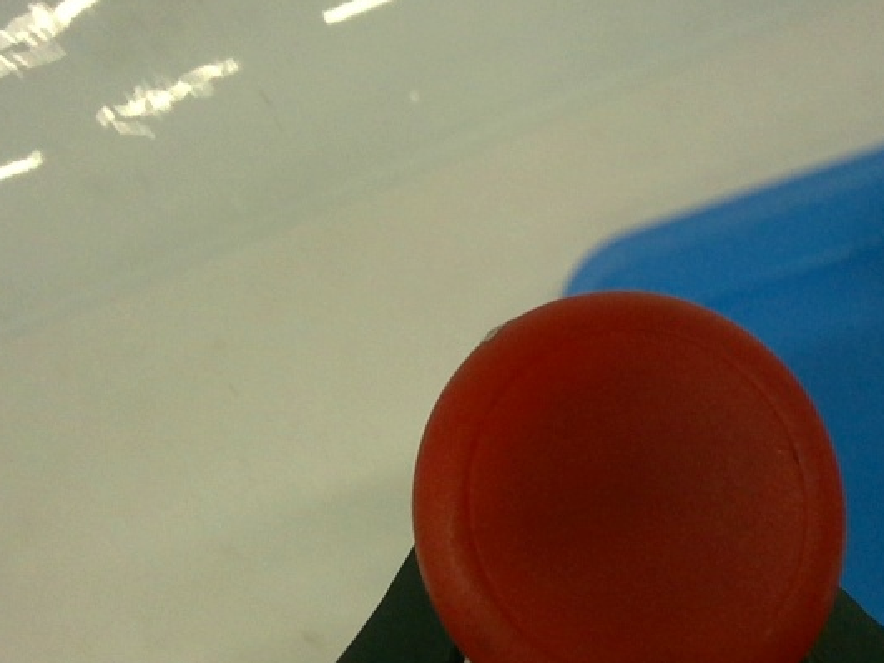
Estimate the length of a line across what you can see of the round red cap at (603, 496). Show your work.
Actual span: about 3.9 cm
Opposite edges: (414, 496), (843, 496)
Apparent span = 843 - 414 = 429 px
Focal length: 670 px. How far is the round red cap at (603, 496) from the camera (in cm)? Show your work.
Distance = focal length * actual span / apparent span = 670 * 3.9 / 429 = 6.1 cm
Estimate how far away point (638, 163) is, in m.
0.322
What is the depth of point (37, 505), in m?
0.332
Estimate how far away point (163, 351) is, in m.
0.365
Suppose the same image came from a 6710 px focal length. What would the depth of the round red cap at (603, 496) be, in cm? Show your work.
Distance = focal length * actual span / apparent span = 6710 * 3.9 / 429 = 61.0 cm
